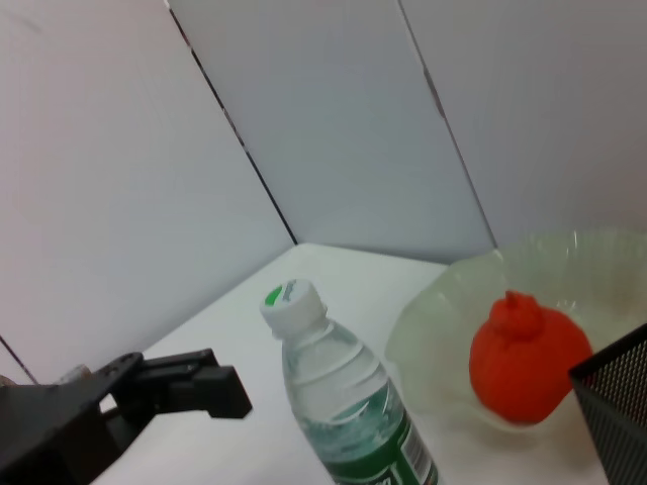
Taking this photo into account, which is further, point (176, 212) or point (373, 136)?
point (176, 212)

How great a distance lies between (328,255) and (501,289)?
36.1 cm

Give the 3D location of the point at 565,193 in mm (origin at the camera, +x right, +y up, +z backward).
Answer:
(191, 41, -500)

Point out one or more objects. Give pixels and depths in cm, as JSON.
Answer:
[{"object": "bottle", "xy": [343, 400], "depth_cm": 33.3}, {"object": "orange", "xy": [527, 353], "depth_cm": 39.9}]

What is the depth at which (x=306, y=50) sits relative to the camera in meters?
0.655

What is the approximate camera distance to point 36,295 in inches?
31.08

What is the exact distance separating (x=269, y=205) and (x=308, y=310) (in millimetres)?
626

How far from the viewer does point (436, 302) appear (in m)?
0.515

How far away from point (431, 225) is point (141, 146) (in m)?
0.412

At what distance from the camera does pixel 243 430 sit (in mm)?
565

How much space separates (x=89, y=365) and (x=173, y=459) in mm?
320

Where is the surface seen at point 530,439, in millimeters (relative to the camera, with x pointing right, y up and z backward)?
(131, -128, -406)

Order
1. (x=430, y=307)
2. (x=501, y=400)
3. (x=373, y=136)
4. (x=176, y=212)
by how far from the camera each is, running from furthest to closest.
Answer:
1. (x=176, y=212)
2. (x=373, y=136)
3. (x=430, y=307)
4. (x=501, y=400)

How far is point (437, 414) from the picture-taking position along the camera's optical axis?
0.397 m

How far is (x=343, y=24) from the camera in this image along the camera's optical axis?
1.930ft

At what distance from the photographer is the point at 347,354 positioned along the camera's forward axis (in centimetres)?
33.7

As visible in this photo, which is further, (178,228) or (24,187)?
(178,228)

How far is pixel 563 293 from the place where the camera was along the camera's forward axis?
0.505m
